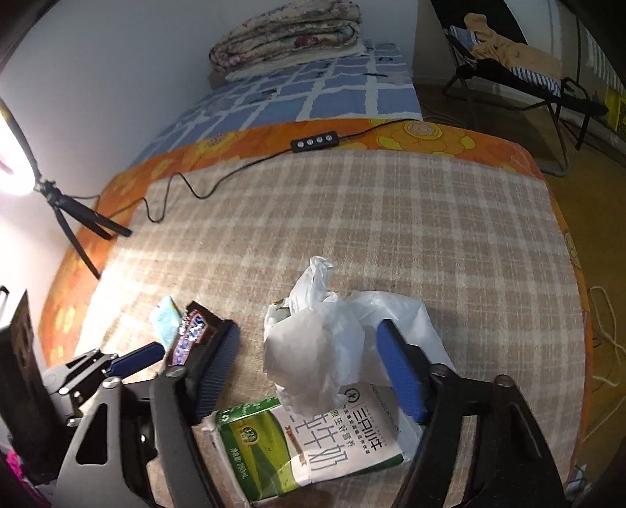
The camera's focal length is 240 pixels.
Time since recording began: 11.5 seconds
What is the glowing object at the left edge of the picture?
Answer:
It is a lamp on a small black tripod stand.
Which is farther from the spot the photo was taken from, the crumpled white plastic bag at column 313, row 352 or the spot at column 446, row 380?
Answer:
crumpled white plastic bag at column 313, row 352
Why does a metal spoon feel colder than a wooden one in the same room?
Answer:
Metal conducts heat away from your hand faster than wood does.
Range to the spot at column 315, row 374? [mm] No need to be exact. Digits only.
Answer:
101
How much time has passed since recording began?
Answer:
11.5 seconds have passed since recording began.
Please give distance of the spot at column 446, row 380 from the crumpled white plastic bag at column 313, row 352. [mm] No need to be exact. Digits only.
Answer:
59
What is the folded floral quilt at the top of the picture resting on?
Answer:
On the bed
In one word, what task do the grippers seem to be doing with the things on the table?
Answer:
Bagging
